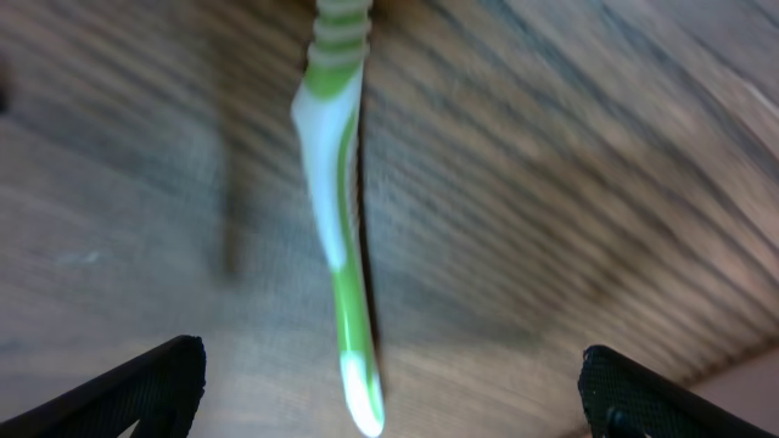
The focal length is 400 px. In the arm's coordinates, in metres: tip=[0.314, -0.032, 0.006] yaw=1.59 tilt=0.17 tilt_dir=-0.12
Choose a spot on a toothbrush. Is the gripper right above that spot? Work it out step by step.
Toothbrush: pixel (325, 105)
Where the gripper would land: (388, 308)
Error right in the image ≈ -0.011 m
Error up in the image ≈ 0.058 m
Image right, in the arm's axes = (cos(yaw), sin(yaw)) = (cos(1.59), sin(1.59)) = (-0.019, 1.000)
Image up, in the arm's axes = (-sin(yaw), cos(yaw)) = (-1.000, -0.019)
Move = error right × image right + error up × image up = -0.011 × (-0.019, 1.000) + 0.058 × (-1.000, -0.019) = (-0.058, -0.012) m
New position = tip + move = (0.314, -0.032) + (-0.058, -0.012) = (0.256, -0.044) m
Distance to move = √((-0.058)² + (-0.012)²) = 0.059 m
Lined up (within 0.02 m)? 0.059 ≥ 0.02, so no
